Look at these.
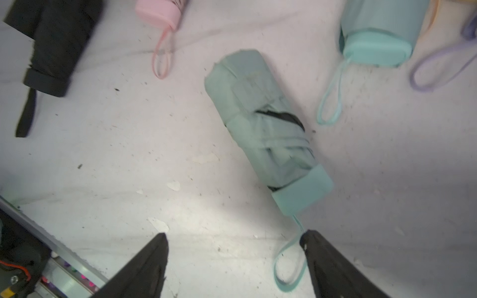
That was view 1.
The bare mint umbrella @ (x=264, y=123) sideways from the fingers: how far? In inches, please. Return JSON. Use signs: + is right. {"right_in": 1.0}
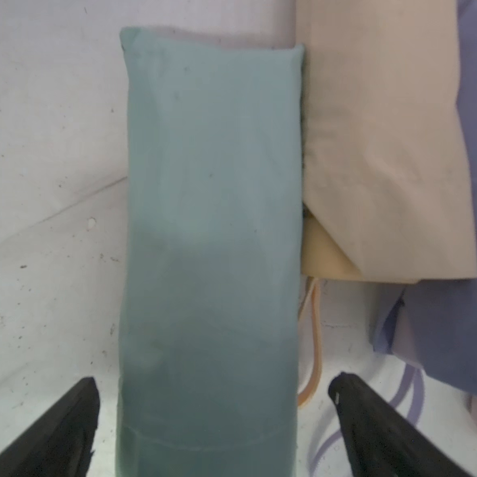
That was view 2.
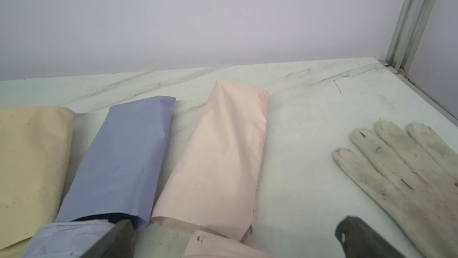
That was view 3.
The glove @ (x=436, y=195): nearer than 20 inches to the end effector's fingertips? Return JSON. {"estimate": true}
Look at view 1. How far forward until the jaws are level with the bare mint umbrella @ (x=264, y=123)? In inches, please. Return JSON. {"estimate_in": 3.5}
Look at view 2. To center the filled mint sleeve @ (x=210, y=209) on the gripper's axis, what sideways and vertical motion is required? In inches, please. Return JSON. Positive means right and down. {"right_in": -0.1, "down_in": -2.1}
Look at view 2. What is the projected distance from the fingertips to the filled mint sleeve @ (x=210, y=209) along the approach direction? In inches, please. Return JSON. {"estimate_in": 1.0}
